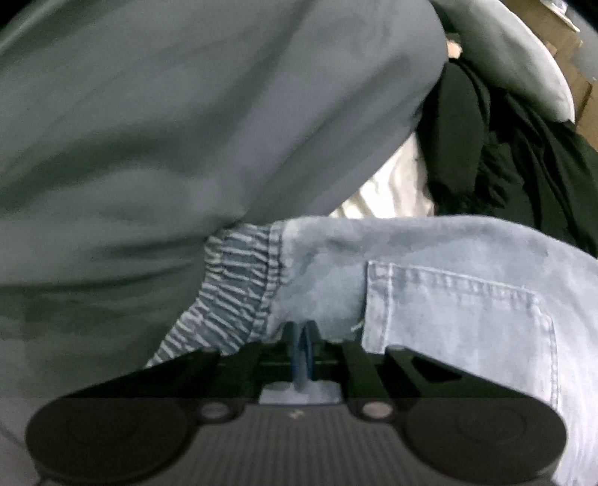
Say which is more distant from the camera: the spot at pixel (x=262, y=313) or the spot at pixel (x=392, y=138). the spot at pixel (x=392, y=138)
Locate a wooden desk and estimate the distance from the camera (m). I can't tell, because I don't see any wooden desk.
How far does the stitched patch pocket lie from the point of view of this shot? 0.142 meters
What's the range from the camera to the spot at pixel (x=445, y=226)? 0.149 meters
Find the distance between the light denim garment at (x=448, y=292) and the camera. 0.146 meters
